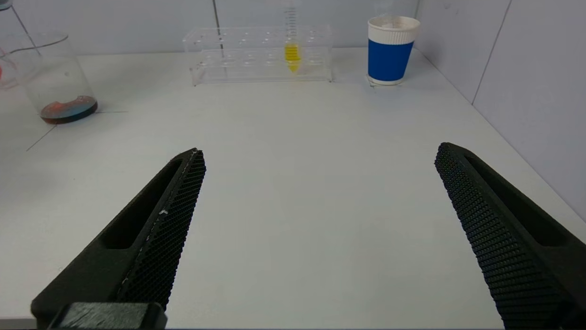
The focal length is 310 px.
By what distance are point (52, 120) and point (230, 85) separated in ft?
0.846

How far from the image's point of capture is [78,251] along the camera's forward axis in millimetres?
260

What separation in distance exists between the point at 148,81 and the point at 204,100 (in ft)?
0.465

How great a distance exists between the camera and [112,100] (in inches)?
19.21

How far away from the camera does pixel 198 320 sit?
0.693 feet

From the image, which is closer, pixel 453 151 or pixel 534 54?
pixel 453 151

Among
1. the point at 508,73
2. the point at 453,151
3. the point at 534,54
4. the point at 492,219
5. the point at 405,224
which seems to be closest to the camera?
the point at 492,219

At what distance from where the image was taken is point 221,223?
0.920 ft

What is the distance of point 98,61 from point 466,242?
72.3cm

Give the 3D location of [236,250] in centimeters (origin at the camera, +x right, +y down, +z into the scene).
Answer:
(-4.7, 7.2, 25.6)

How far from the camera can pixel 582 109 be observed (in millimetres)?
270

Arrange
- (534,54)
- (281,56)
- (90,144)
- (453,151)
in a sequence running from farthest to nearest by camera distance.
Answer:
(281,56) → (90,144) → (534,54) → (453,151)

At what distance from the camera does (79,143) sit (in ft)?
1.287

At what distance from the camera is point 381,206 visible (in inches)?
11.42

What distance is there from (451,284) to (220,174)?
238mm

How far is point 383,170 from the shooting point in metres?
0.332

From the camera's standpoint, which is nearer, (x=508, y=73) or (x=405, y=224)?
(x=405, y=224)

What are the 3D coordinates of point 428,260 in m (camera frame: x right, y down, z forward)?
(0.108, 0.077, 0.242)

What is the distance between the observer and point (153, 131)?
40.9cm

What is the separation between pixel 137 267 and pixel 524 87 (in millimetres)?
414

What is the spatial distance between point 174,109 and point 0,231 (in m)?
0.244

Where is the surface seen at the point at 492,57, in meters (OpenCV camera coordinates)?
(0.258, -0.139, 0.391)
